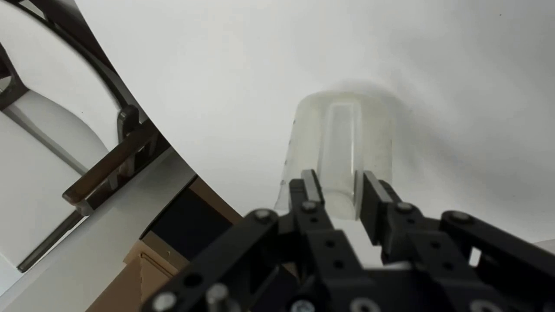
### Seen from the camera, which is farther off, the chair at column 104, row 164 or the translucent whitish jar at column 341, row 130?
I think the chair.

### Looking at this photo, is the point at column 27, row 285 or the point at column 191, row 141 farther from where the picture was taken?
The point at column 27, row 285, it's more distant.

### Tell me the distance from the viewpoint to the point at column 187, row 207.
Maybe 848 mm.

### How much more distant than the point at column 457, row 90 is the point at column 89, row 133?
The point at column 89, row 133 sits 919 mm further back.

